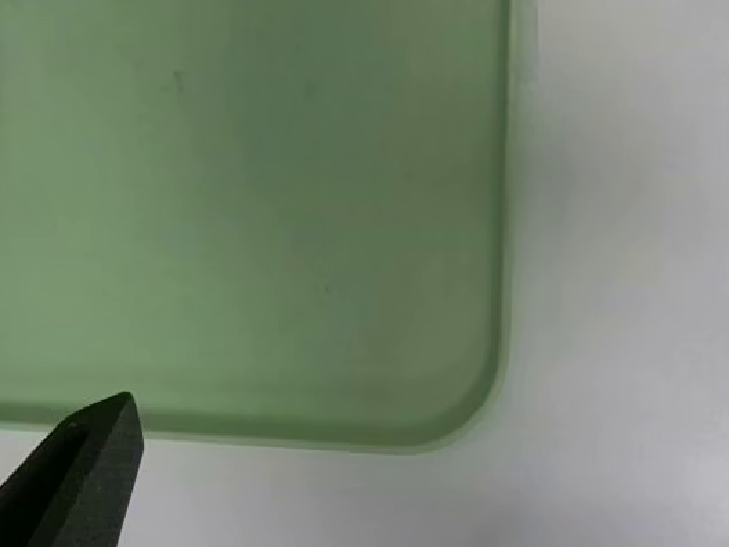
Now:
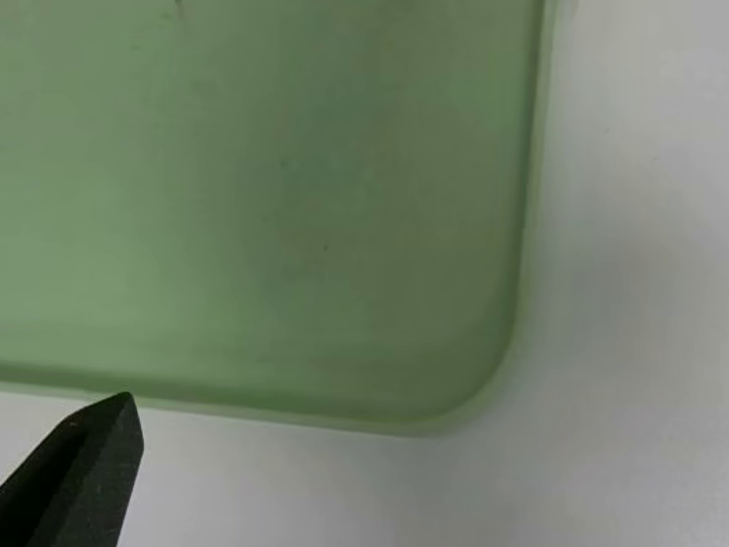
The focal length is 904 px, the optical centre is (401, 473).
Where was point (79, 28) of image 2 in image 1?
[84, 100]
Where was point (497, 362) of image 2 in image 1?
[483, 385]
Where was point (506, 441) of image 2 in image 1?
[495, 453]
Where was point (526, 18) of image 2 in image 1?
[490, 79]
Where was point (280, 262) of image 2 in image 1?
[284, 306]
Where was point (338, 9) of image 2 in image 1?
[320, 75]
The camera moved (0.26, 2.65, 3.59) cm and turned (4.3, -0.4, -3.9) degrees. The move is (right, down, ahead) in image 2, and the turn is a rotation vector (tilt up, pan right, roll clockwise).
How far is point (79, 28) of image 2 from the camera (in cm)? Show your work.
Same point in image 1: (84, 100)
Lens distortion: small
With the camera's turn undone = (84, 100) rotated by (-4.3, 0.4, 3.9) degrees = (123, 158)
Parallax in y = 158 - 28 = 130 px
Pixels from centre = 158 - 473 = -315 px
Depth = (focal length · move down - pixels from centre · move ahead) / parallax = (904 · 2.65 - (-315) · 3.59) / 130 = (2395.6 - (-1130.85)) / 130 = 3526.45 / 130 = 27.1 cm
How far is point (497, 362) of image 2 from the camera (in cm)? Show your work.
Same point in image 1: (483, 385)
Lens distortion: small
With the camera's turn undone = (483, 385) rotated by (-4.3, 0.4, 3.9) degrees = (492, 459)
Parallax in y = 459 - 362 = 97 px
Pixels from centre = 459 - 473 = -14 px
Depth = (focal length · move down - pixels from centre · move ahead) / parallax = (904 · 2.65 - (-14) · 3.59) / 97 = (2395.6 - (-50.26)) / 97 = 2445.86 / 97 = 25.2 cm
